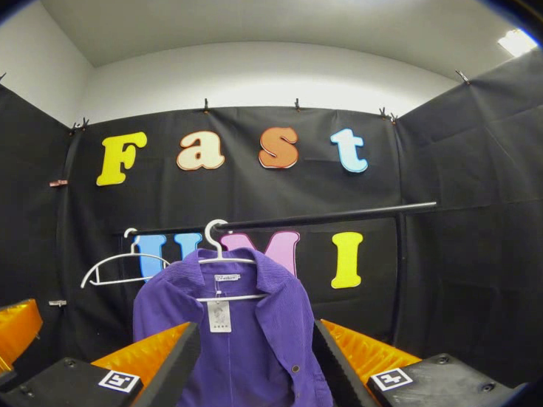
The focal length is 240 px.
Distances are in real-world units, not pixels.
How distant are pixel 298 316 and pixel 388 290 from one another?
75.0cm

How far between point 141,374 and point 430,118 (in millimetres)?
1446

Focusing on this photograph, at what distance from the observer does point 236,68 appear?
4.839 ft

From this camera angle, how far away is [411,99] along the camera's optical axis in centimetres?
159.1

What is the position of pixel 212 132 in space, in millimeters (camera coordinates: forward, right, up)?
(1079, -282, 396)

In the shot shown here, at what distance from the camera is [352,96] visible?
4.810ft

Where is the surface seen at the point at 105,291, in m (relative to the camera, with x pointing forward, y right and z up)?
(0.793, -0.741, -0.439)

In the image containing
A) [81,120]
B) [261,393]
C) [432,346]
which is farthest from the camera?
[81,120]

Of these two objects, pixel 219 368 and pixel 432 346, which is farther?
pixel 432 346

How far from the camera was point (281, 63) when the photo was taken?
1.518 meters

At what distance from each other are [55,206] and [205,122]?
932 millimetres

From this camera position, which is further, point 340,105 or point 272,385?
point 340,105

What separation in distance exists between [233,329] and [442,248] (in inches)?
38.69

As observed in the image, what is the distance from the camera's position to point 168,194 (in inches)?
38.22

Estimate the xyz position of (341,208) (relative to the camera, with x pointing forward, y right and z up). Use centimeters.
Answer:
(105.5, 32.5, -2.4)

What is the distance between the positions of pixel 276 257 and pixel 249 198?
0.310 metres

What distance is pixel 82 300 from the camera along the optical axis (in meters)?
0.751

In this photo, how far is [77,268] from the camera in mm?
796

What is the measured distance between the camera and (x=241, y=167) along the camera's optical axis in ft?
3.449

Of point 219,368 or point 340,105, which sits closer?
point 219,368

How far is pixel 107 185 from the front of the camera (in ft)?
3.044

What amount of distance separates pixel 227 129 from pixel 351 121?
68.5cm

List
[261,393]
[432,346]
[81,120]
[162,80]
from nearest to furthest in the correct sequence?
[261,393], [432,346], [81,120], [162,80]
